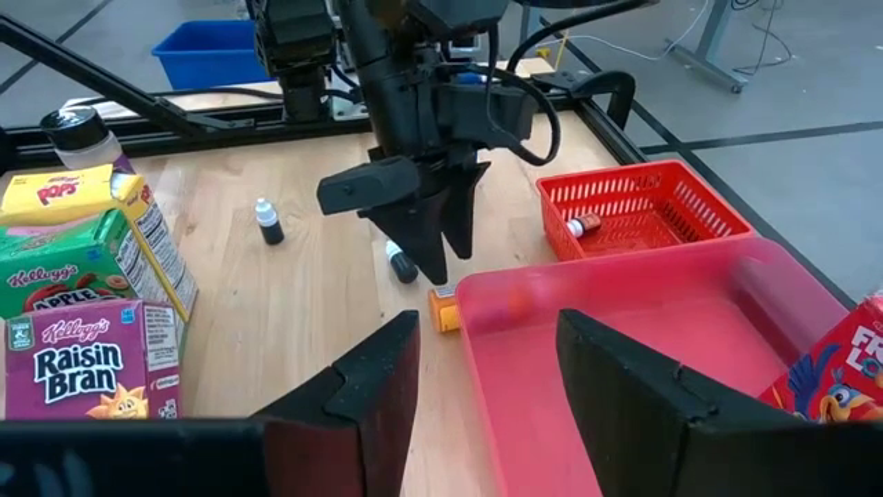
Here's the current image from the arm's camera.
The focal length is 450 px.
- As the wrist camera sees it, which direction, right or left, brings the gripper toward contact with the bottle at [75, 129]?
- Left.
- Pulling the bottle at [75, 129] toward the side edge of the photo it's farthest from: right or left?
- Right.
